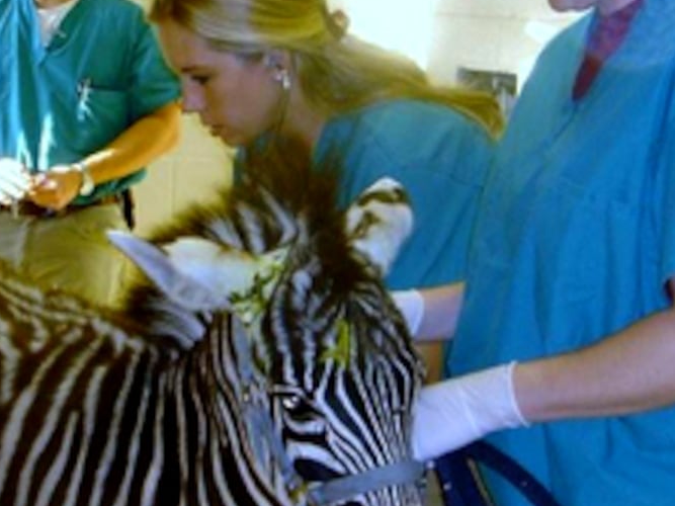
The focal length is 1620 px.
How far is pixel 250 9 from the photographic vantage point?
2566 mm

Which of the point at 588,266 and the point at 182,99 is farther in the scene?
the point at 182,99

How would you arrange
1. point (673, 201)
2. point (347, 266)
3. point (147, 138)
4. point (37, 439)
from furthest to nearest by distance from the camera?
1. point (147, 138)
2. point (37, 439)
3. point (347, 266)
4. point (673, 201)

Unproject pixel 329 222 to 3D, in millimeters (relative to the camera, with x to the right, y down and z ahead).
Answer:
(-11, -41, 2142)

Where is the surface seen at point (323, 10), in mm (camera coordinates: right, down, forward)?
(-23, -396, 2661)

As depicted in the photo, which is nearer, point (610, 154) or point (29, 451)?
point (610, 154)

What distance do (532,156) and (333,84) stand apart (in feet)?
2.19

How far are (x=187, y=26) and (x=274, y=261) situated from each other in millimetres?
621

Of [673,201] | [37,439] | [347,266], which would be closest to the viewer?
[673,201]

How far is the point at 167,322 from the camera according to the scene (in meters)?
2.44

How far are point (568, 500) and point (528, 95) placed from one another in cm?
55

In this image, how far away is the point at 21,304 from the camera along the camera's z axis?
2.71 m

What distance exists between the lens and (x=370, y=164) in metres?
2.47

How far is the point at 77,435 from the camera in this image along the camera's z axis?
2.46 m

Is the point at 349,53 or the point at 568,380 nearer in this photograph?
the point at 568,380

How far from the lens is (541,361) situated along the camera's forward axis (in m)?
1.81

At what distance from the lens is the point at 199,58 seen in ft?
8.56

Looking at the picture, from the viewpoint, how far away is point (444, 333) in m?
2.29

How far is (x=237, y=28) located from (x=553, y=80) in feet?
2.25

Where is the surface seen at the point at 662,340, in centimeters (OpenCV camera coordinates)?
(34, 9, 169)

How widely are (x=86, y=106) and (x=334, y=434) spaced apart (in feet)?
8.80

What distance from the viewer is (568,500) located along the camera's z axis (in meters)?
1.89

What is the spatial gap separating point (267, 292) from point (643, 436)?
54 cm
